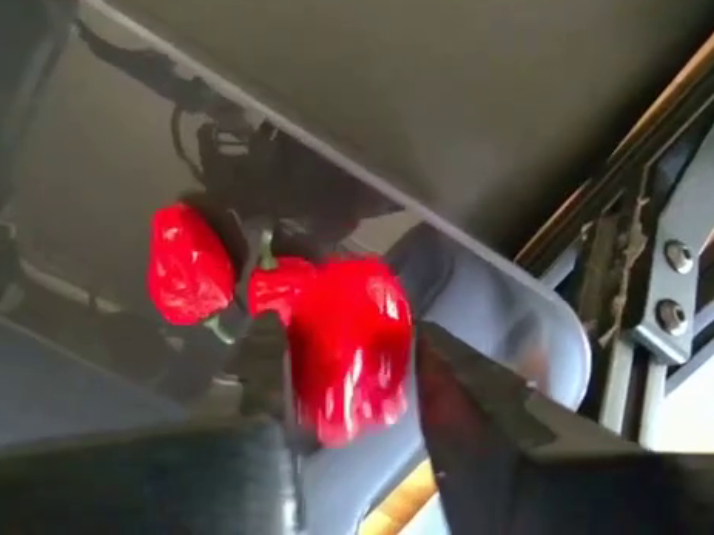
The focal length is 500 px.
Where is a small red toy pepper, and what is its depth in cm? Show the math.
Position in the image: (191, 272)
Opposite edges: (189, 325), (193, 209)
Apparent size = √((193 − 189)² + (325 − 209)²) = 116 px
Real size ≈ 4.7 cm
Depth = focal length × real size / apparent size = 500 × 4.7 / 116 = 20.3 cm
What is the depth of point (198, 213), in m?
0.201
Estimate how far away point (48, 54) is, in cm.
17.9
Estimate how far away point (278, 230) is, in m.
0.202
